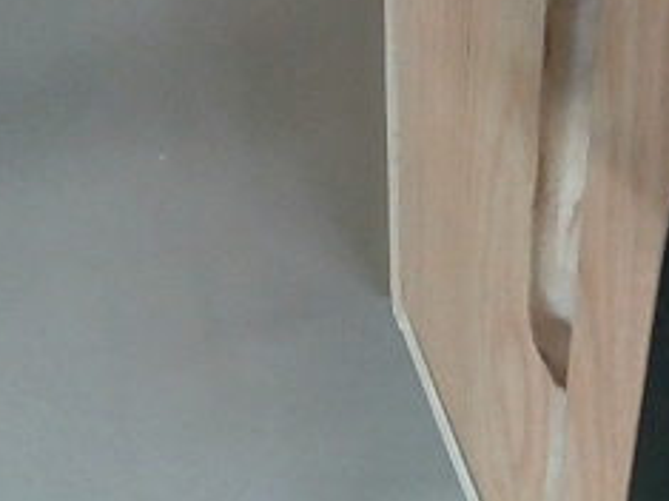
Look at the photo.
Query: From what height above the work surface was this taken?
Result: 33.0 cm.
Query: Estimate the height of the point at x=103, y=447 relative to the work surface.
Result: 0.0 cm.
